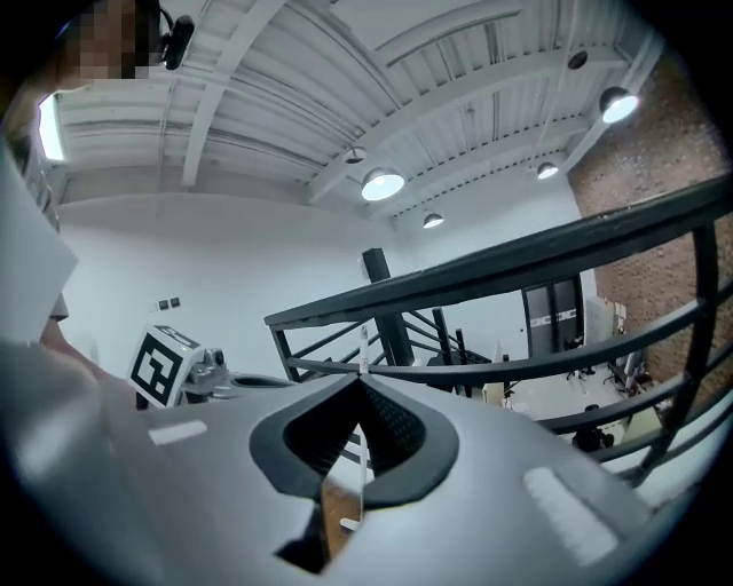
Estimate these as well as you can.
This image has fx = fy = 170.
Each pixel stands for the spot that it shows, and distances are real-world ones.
The vector from the spot at pixel (488, 229) to the spot at pixel (469, 179) has a length of 1.51 m.
Along the camera's viewing axis, the spot at pixel (373, 205) is 4.11 m out.
The direct distance between the spot at pixel (373, 205) and the spot at pixel (507, 196) works out to 3.76 m.
Between the spot at pixel (469, 179) and the spot at pixel (373, 280), the one closer to the camera is the spot at pixel (373, 280).
Depth comparison of the spot at pixel (269, 204) and the spot at pixel (507, 196): the farther is the spot at pixel (507, 196).
From the viewpoint of this photo, the spot at pixel (488, 229) is 4.10 m away.
As the crow flies, the spot at pixel (292, 276) to the spot at pixel (373, 280) is 1.30 m.
